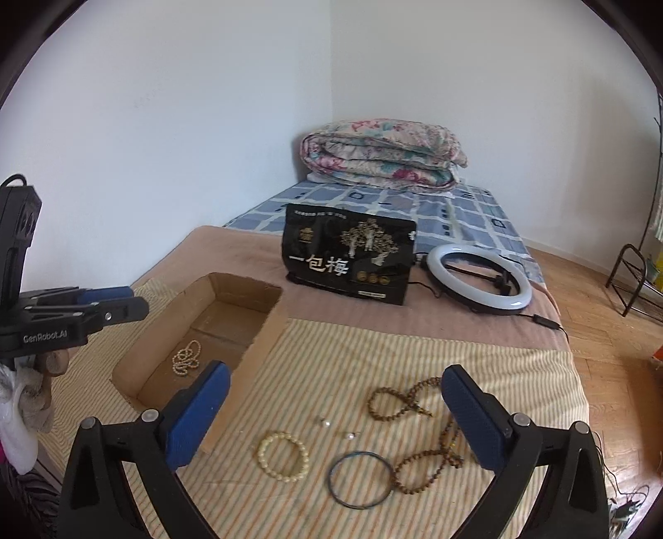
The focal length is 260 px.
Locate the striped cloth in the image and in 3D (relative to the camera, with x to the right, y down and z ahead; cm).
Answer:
[414, 347], at (12.2, 8.8, 36.0)

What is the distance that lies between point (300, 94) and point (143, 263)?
3.422 feet

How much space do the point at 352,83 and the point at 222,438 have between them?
1728mm

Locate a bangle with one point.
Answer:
(359, 478)

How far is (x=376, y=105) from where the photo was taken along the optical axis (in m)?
1.234

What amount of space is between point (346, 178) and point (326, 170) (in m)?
0.102

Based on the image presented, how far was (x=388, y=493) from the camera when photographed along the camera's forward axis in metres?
0.200

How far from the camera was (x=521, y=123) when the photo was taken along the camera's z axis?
37.59 inches

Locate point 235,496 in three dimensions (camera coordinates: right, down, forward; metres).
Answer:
(-0.106, 0.225, 0.192)

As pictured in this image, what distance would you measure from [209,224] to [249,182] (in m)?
0.250

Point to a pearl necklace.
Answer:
(187, 358)

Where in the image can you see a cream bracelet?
[284,455]

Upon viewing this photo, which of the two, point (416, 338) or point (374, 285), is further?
point (374, 285)

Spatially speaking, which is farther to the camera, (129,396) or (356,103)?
(356,103)

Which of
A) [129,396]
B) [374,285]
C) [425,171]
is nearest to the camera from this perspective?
[129,396]

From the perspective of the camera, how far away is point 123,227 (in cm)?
45.2

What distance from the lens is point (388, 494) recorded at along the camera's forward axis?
199 millimetres

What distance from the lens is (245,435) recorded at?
0.836 feet

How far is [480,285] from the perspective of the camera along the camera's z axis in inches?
18.77

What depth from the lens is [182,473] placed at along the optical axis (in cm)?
20.3

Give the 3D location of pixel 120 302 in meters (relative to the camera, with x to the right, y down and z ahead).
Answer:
(-0.157, 0.010, 0.139)
